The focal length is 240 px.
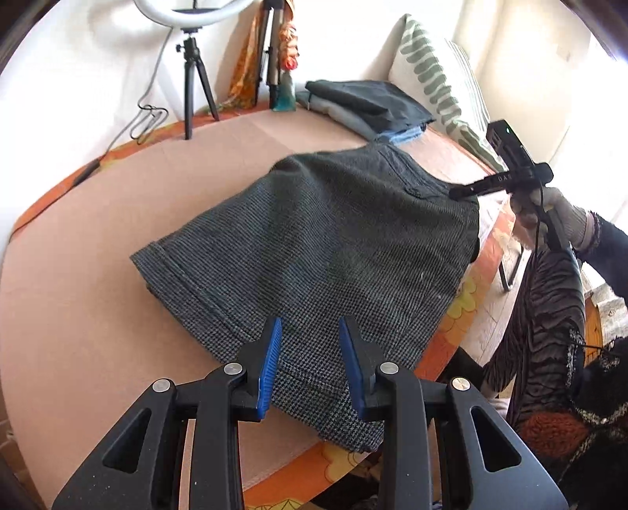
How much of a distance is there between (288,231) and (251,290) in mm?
69

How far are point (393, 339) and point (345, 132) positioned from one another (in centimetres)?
43.1

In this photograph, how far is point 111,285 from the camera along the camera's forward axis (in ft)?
0.608

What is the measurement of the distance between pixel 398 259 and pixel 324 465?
193 millimetres

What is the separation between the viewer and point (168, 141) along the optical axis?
364 mm

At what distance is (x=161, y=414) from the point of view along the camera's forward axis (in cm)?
5.0

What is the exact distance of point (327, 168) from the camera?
0.846ft

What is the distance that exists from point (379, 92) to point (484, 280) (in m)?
0.510

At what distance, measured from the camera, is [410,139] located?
499mm

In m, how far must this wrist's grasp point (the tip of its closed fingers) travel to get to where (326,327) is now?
0.053

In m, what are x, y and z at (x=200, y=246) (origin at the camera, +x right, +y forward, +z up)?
(-0.094, 0.196, 0.012)

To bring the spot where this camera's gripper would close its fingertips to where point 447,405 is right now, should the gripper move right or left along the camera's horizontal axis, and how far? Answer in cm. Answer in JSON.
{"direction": "right", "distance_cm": 4.4}

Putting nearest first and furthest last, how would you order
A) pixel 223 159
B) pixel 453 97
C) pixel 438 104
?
pixel 223 159 → pixel 453 97 → pixel 438 104

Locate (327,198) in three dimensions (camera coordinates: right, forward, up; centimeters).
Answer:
(2.1, 25.1, 6.5)

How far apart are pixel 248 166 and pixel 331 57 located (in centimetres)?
53.5

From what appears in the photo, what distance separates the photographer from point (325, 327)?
17.8 cm

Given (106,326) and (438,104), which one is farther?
(438,104)

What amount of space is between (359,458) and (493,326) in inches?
32.12

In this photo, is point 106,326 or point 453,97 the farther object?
point 453,97

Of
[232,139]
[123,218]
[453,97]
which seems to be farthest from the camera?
[453,97]

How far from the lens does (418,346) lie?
0.560 feet

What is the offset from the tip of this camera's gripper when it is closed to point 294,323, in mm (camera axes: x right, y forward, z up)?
(-11, 47, -13)

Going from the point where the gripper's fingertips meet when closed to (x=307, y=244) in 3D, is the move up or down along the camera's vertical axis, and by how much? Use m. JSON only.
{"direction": "up", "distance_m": 0.049}

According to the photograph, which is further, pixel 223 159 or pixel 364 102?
pixel 364 102

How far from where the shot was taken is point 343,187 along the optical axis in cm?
25.4

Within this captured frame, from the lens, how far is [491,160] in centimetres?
56.8

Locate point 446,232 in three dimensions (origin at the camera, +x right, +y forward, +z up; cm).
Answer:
(15.5, 24.0, 3.0)
